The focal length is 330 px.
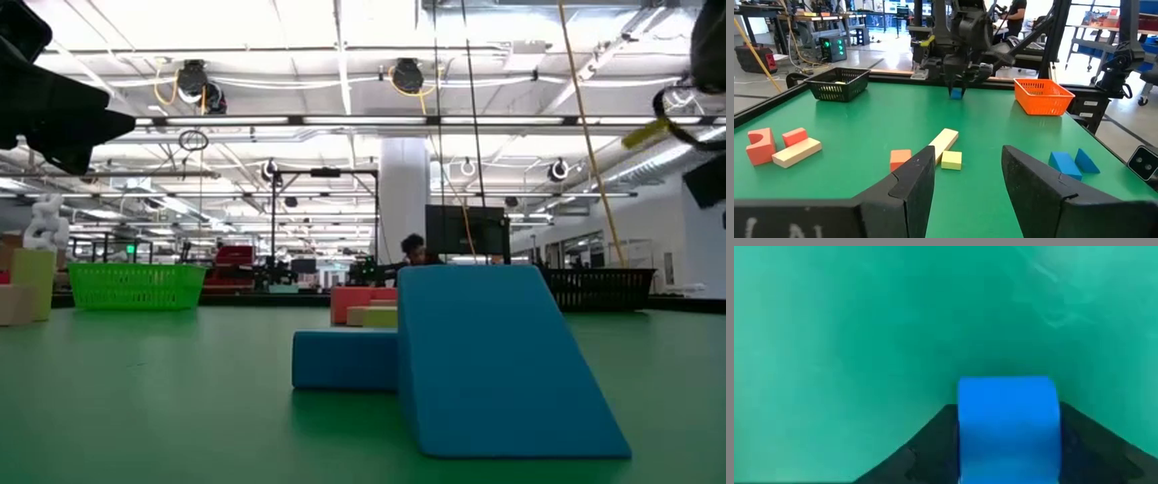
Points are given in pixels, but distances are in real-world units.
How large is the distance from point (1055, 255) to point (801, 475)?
0.136 meters

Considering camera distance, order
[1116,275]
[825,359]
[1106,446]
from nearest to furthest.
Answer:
[1106,446], [1116,275], [825,359]

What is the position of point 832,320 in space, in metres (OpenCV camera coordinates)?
(-0.039, -0.016, 0.115)

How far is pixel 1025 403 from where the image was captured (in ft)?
0.293

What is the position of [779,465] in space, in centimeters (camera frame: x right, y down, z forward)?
(-7.2, 4.3, 14.4)

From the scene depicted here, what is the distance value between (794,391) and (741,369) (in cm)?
2.1

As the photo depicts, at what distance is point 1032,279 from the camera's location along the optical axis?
0.103m

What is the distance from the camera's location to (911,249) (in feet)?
0.338

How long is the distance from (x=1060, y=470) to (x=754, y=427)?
4.75 inches

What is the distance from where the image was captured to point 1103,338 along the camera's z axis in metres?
0.108

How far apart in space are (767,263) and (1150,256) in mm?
124

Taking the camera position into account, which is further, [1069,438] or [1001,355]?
[1001,355]

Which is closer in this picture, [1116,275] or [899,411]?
[1116,275]

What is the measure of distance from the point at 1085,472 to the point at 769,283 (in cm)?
11.3

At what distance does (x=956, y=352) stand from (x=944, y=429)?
0.125ft

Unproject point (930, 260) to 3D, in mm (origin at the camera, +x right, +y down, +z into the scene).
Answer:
(-5, -33, 104)

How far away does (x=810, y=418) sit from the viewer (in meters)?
0.133

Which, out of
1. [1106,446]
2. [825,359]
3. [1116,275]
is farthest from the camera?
[825,359]

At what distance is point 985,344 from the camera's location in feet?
0.370

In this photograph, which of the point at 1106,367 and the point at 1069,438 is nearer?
the point at 1069,438

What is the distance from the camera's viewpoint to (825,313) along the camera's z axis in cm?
11.4

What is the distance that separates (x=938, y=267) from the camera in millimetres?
104

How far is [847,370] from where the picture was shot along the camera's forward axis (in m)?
0.122
